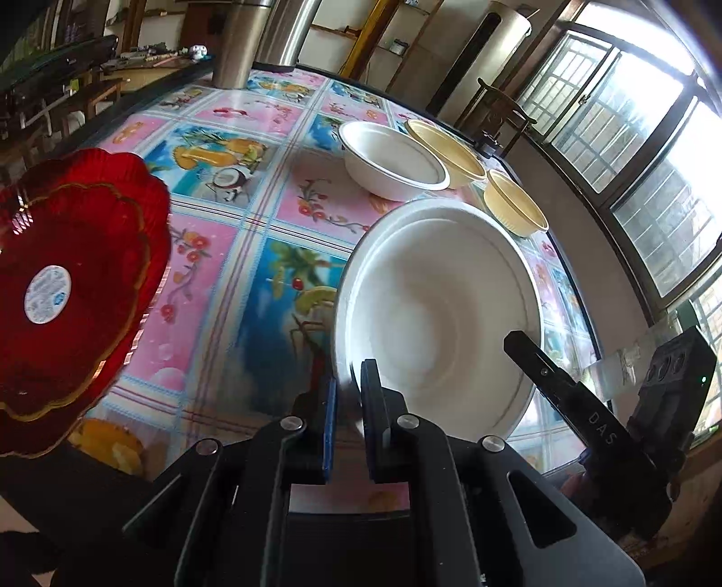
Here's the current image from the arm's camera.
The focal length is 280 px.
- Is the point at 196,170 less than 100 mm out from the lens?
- nope
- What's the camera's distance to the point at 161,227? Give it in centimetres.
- about 12.0 cm
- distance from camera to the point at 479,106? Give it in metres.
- about 1.414 m
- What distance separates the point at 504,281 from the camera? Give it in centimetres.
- about 16.7 cm
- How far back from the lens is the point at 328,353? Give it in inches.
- about 6.6 in
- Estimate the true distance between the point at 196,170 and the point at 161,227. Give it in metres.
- about 0.122 m
